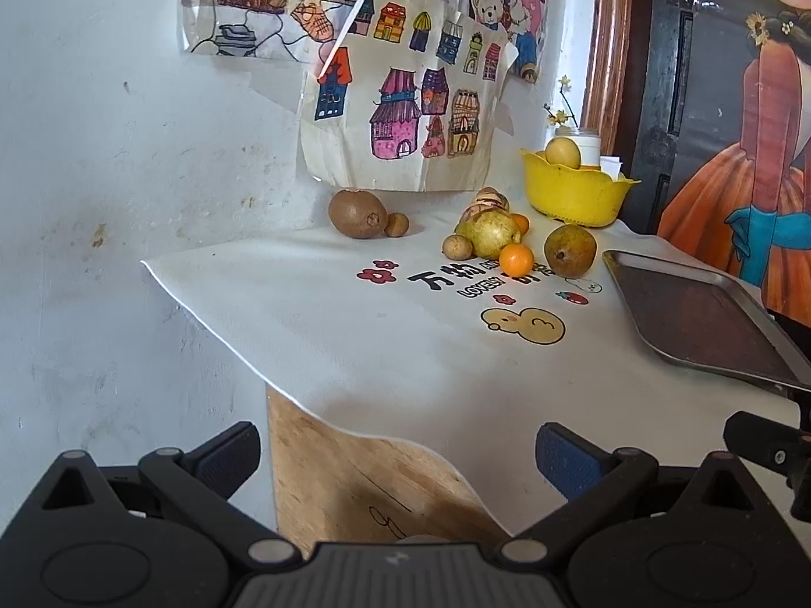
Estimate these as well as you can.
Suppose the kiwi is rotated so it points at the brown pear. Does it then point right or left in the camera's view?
right

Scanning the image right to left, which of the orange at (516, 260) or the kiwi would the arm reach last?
the kiwi

